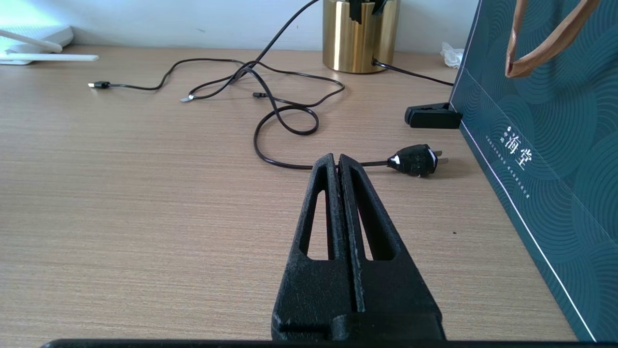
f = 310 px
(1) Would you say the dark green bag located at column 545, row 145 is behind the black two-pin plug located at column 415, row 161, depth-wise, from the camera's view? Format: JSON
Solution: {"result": false}
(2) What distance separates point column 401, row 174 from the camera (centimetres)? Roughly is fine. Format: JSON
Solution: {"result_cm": 31}
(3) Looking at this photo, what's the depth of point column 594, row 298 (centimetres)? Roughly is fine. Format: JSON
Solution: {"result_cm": 18}
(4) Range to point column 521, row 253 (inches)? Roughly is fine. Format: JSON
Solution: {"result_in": 9}
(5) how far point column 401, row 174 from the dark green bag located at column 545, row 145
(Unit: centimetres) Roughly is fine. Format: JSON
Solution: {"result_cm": 12}
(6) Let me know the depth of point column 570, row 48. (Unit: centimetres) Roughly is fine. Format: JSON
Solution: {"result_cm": 20}
